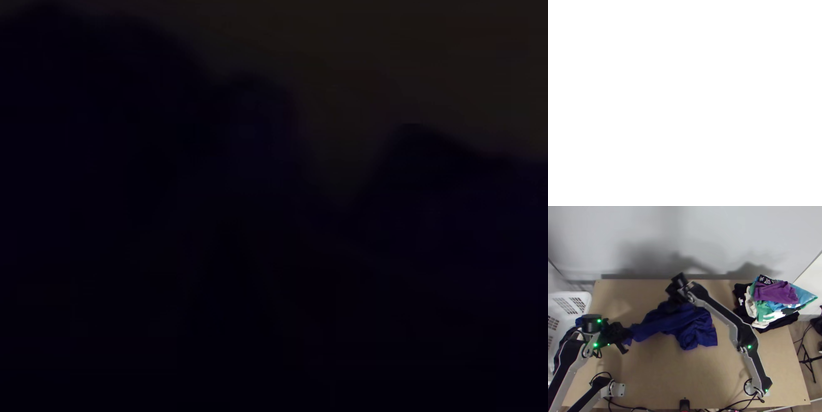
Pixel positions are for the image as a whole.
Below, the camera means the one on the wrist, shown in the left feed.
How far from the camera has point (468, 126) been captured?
0.779 ft

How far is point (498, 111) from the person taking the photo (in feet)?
0.784

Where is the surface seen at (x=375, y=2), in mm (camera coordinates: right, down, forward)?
(48, -93, 251)

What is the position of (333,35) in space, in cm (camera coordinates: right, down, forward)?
(2.7, -7.5, 24.6)

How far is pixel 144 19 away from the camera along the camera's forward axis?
247mm

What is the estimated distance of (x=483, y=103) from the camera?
240 millimetres

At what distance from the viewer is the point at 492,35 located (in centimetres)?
24.8

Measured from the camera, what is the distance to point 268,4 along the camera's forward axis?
25.0 cm

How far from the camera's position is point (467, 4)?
9.93 inches

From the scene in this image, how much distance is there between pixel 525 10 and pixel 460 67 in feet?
0.172

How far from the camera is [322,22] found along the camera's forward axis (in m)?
0.248

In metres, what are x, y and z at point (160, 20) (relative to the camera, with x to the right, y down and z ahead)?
(-0.051, -0.083, 0.247)

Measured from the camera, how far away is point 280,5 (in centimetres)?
25.0
